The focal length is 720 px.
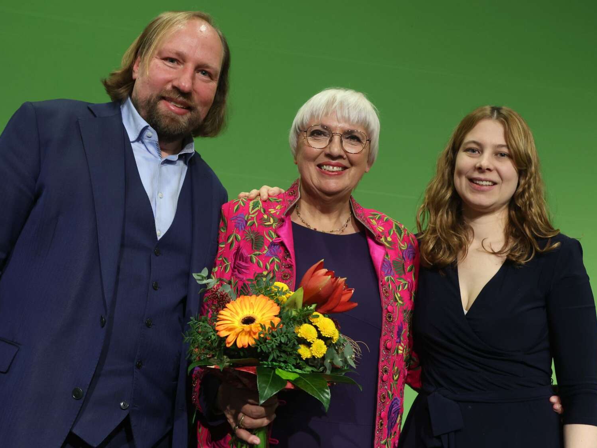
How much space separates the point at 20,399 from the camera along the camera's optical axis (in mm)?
1575

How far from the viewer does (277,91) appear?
326cm

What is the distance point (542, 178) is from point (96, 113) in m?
1.25

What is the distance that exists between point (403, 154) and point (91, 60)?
1449 mm

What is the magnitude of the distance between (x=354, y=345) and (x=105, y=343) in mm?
642

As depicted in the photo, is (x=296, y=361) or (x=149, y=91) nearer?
(x=296, y=361)

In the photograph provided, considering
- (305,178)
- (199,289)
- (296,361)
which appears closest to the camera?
(296,361)

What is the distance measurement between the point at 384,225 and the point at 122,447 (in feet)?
3.15

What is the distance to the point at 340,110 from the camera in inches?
81.7

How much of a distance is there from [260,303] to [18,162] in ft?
2.06

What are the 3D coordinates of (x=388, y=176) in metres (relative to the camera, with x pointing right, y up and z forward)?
(0.42, 0.22, 3.37)

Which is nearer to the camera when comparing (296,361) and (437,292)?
(296,361)

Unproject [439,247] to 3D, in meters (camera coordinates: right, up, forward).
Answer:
(0.41, -0.07, 2.09)

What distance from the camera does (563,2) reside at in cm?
354

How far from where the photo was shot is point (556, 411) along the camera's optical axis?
75.2 inches

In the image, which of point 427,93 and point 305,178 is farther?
point 427,93

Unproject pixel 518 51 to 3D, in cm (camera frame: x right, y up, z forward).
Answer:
(107, 84, 351)

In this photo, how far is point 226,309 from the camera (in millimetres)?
1538

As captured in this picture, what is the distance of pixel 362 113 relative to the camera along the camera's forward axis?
208 cm

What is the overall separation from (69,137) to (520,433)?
1350mm

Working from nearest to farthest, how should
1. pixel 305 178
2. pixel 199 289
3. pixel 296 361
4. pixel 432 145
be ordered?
pixel 296 361 → pixel 199 289 → pixel 305 178 → pixel 432 145

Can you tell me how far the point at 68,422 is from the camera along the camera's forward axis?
62.2 inches

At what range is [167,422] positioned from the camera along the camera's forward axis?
1.79m
